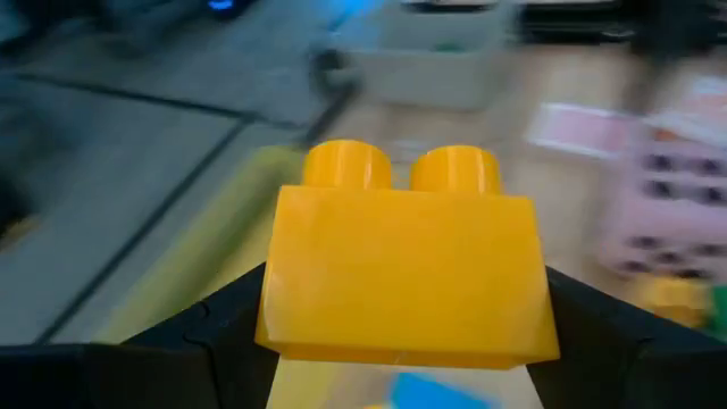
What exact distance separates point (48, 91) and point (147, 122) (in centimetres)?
152.5

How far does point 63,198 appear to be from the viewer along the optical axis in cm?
210.0

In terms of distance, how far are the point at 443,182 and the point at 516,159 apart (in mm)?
330

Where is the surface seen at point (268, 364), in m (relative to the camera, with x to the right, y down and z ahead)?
(-0.023, 0.036, 0.085)

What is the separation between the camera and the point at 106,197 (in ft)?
6.564

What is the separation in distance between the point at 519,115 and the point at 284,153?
27.6 cm

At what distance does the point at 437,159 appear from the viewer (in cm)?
9.6

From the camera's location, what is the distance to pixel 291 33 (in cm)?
266.1

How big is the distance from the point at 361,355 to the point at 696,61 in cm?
52.8

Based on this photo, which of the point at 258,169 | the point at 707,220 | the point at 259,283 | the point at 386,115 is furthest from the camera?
the point at 386,115

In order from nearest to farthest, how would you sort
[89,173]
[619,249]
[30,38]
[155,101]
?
[619,249], [89,173], [155,101], [30,38]

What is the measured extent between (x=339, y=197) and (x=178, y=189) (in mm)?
2031

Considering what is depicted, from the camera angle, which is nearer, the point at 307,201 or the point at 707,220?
the point at 307,201

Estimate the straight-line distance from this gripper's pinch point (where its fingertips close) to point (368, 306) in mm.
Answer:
34

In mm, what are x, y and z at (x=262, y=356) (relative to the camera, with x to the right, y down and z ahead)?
(-23, 33, 81)

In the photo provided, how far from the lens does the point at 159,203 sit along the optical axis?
1.848 metres

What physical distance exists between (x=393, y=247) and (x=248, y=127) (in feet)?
7.020

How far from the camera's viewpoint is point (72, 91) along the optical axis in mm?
3008

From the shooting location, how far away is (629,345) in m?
0.060

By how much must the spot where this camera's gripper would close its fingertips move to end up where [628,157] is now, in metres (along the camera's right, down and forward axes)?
(0.179, -0.056, 0.153)

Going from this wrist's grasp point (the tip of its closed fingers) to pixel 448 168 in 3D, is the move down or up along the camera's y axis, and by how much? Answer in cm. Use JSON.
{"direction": "up", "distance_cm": 2.9}

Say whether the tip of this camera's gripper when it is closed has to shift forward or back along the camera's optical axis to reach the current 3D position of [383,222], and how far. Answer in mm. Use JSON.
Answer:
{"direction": "back", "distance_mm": 25}

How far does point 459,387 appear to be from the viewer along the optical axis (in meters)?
0.271

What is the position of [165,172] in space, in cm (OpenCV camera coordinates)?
(-109.7, -19.7, 199.9)

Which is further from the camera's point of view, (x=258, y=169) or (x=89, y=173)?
(x=89, y=173)

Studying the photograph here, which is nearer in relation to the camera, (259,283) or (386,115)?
(259,283)

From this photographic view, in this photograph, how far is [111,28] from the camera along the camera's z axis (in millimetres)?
3083
